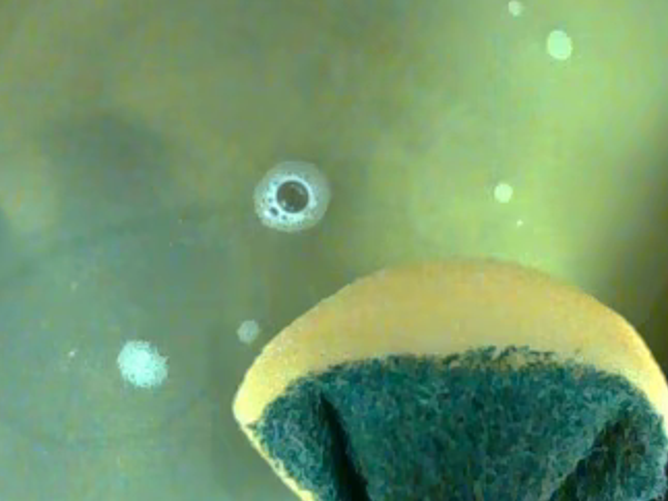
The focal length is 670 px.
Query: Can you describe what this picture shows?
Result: A sponge with a yellow layer and a dark green scouring layer is seen close up against a smooth greenish surface dotted with pale spots of foam.
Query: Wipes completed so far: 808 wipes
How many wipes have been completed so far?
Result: 808 wipes
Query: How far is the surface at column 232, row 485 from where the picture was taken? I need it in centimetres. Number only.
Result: 14.5
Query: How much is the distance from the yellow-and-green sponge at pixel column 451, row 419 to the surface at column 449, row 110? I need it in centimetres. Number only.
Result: 8.9
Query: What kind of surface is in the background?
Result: A smooth, greenish surface with foamy spots
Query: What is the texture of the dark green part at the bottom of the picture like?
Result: It looks rough and fibrous, with creases running through it.
